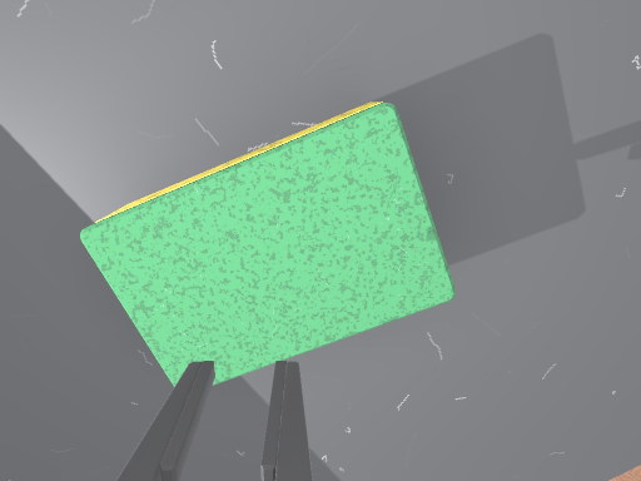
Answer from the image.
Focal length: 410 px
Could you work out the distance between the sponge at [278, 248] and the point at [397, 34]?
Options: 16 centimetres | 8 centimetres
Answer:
8 centimetres
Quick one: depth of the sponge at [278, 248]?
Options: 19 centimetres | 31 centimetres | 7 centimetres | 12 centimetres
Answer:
12 centimetres
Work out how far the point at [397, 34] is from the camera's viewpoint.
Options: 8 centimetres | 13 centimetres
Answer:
13 centimetres
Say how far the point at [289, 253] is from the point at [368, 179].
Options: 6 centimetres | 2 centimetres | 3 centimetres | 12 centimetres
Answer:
3 centimetres
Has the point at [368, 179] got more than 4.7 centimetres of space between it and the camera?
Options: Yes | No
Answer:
Yes
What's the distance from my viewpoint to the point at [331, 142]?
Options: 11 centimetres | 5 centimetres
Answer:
11 centimetres
